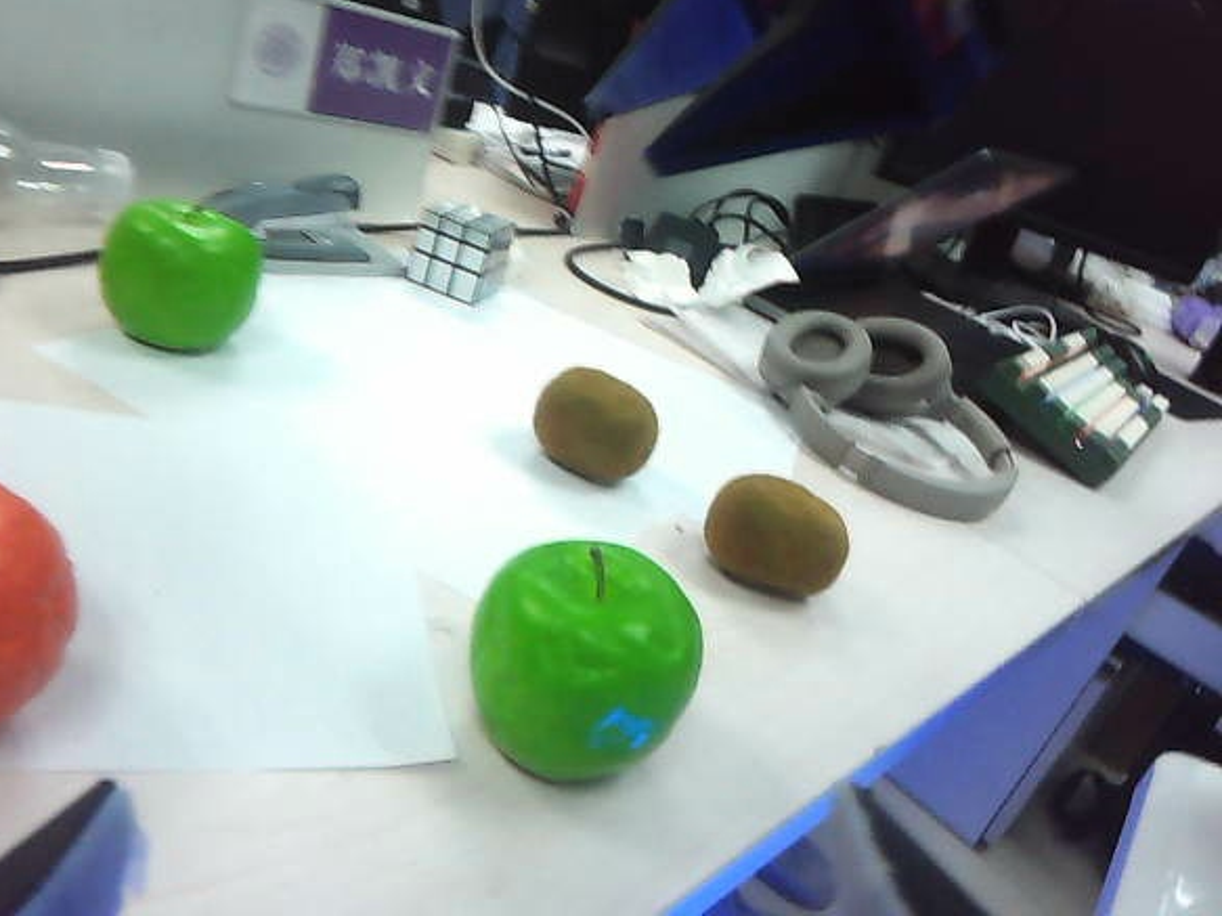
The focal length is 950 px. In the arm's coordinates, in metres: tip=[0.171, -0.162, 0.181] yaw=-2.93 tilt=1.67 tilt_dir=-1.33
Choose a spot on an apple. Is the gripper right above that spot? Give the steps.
Apple: at (585, 634)
Where the gripper would land: below the image
Offset right in the image ≈ 0.038 m
Offset up in the image ≈ 0.176 m
Image right, in the arm's axes = (cos(yaw), sin(yaw)) = (cos(-2.93), sin(-2.93)) = (-0.978, -0.210)
Image up, in the arm's axes = (-sin(yaw), cos(yaw)) = (0.210, -0.978)
Move = offset right × image right + offset up × image up = 0.038 × (-0.978, -0.210) + 0.176 × (0.210, -0.978) = (0.000, -0.180) m
New position = tip + move = (0.171, -0.162) + (0.000, -0.180) = (0.171, -0.342) m
Length of the move = √(0.000² + (-0.180)²) = 0.180 m
Lined up (within 0.02 m)? 0.180 ≥ 0.02, so no
